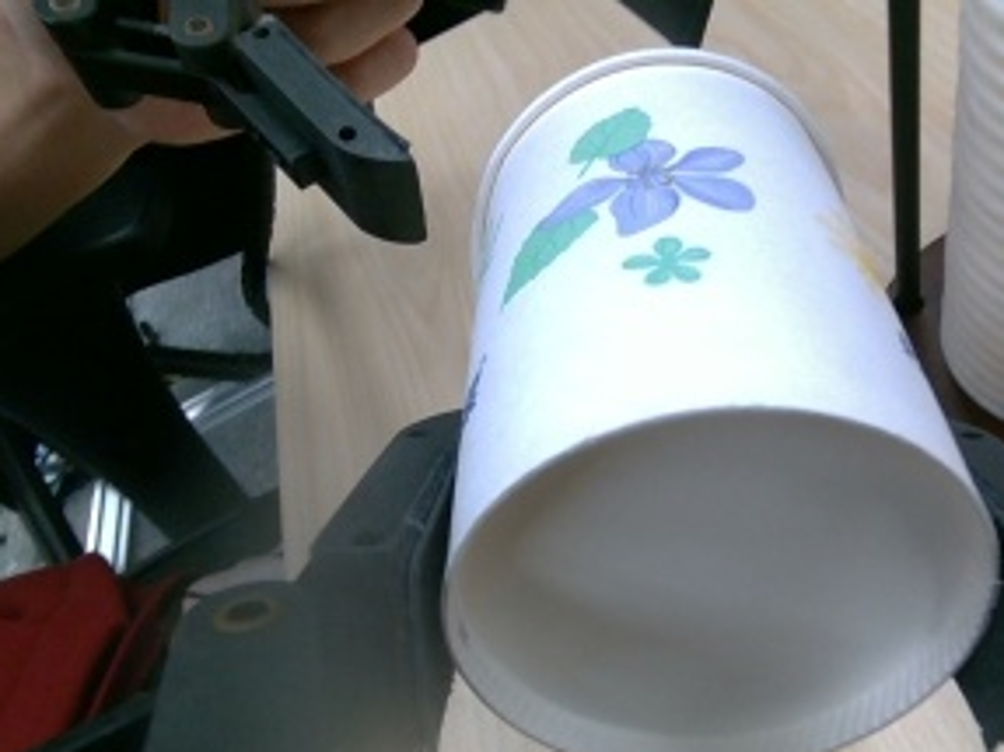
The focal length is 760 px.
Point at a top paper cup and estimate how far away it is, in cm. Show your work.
Location: (718, 585)
Opposite edges: (453, 525), (896, 325)
Size in the image = √((896 - 453)² + (525 - 325)²) = 486 px
Actual size ≈ 4.2 cm
Depth = focal length · actual size / size in the image = 760 · 4.2 / 486 = 6.6 cm
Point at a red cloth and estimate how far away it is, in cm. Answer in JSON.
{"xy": [8, 659], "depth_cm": 28.5}
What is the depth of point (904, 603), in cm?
6.6
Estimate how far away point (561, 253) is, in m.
0.073
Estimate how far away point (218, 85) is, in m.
0.135
